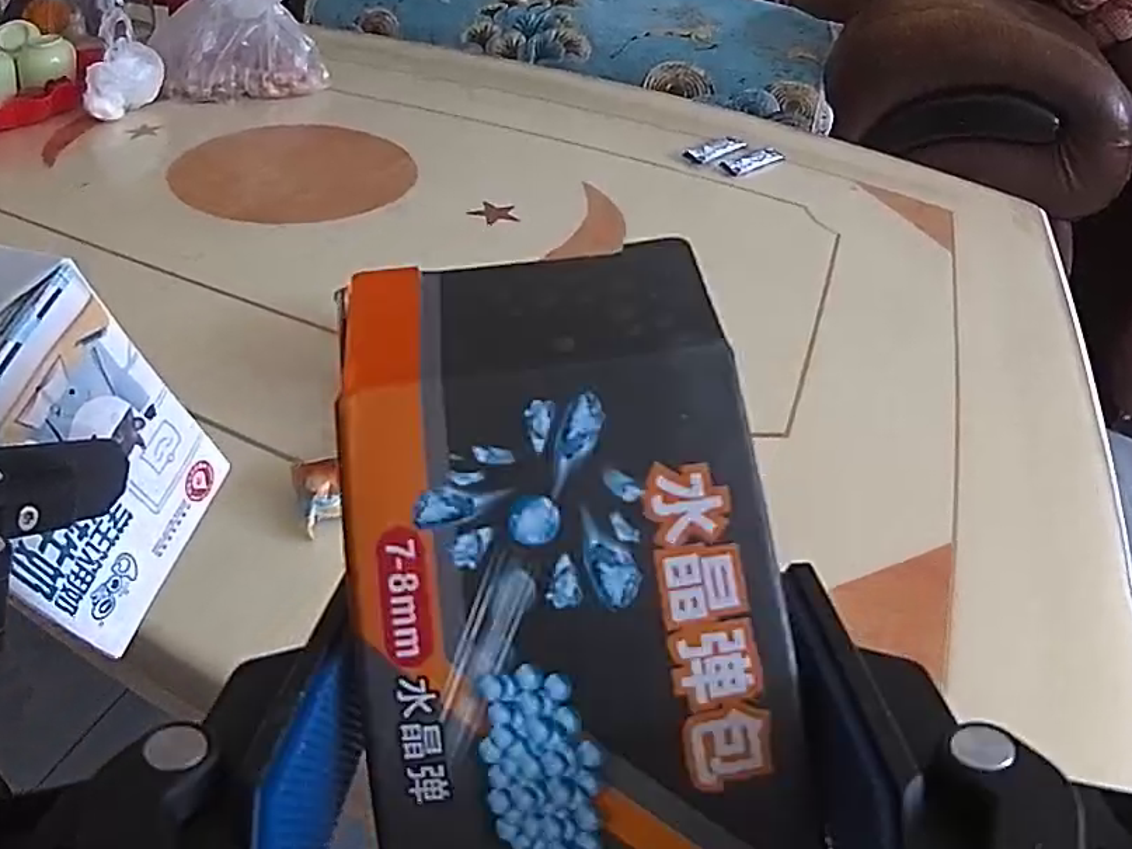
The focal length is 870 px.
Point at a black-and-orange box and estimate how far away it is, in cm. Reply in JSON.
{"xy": [546, 446], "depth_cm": 10.0}
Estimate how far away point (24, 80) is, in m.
0.692
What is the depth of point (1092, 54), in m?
1.076
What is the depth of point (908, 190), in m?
0.779
